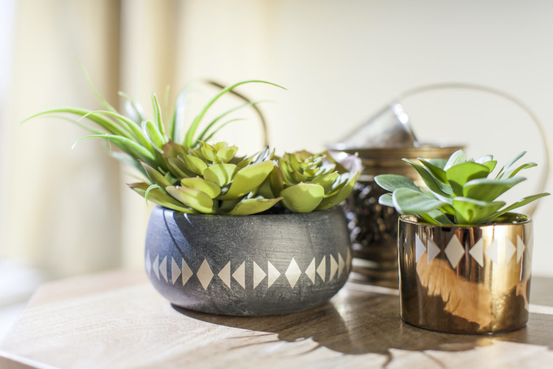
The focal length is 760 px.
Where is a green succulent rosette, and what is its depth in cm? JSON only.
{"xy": [312, 181], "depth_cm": 60.8}
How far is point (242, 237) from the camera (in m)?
0.58
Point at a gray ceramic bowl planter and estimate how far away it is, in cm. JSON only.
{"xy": [248, 259], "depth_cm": 58.4}
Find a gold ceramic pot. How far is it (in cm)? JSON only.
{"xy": [465, 275], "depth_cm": 56.1}
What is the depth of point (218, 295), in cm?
59.3
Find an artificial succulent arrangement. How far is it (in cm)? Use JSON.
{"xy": [215, 162], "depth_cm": 59.8}
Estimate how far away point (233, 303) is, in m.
0.59
